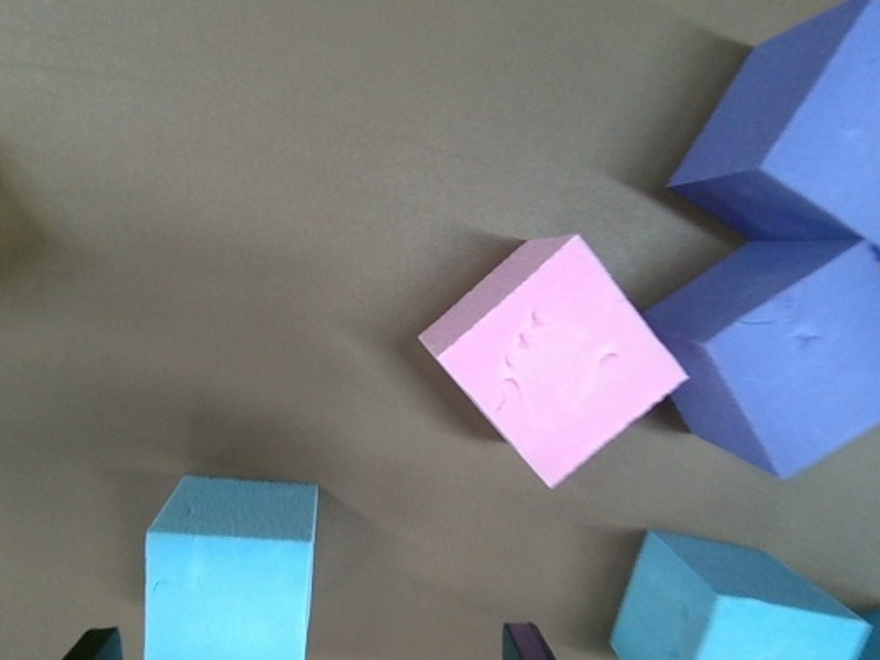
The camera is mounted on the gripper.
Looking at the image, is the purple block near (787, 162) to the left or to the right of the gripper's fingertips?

right

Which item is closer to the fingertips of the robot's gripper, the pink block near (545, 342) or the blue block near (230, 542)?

the blue block

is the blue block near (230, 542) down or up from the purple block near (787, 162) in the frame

down

